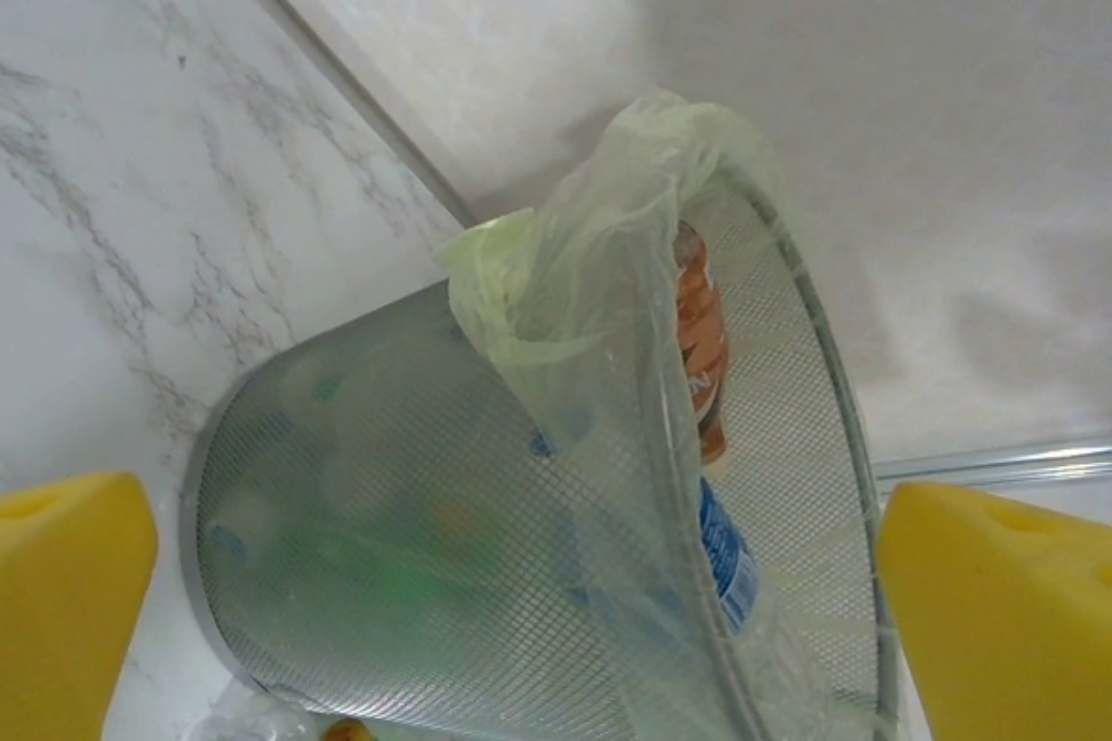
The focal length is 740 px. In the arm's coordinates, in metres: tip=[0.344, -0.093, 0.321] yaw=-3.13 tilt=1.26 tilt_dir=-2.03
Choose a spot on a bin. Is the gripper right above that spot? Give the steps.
Bin: at (473, 535)
Going straight down, the gripper lands: left of the image
Error right in the image ≈ 0.124 m
Error up in the image ≈ 0.025 m
Image right, in the arm's axes = (cos(yaw), sin(yaw)) = (cos(-3.13), sin(-3.13)) = (-1.000, -0.012)
Image up, in the arm's axes = (-sin(yaw), cos(yaw)) = (0.012, -1.000)
Move = error right × image right + error up × image up = 0.124 × (-1.000, -0.012) + 0.025 × (0.012, -1.000) = (-0.124, -0.026) m
Target = tip + move = (0.344, -0.093) + (-0.124, -0.026) = (0.220, -0.119) m
Distance to move = √((-0.124)² + (-0.026)²) = 0.127 m
Lined up (within 0.02 m)? 0.127 ≥ 0.02, so no
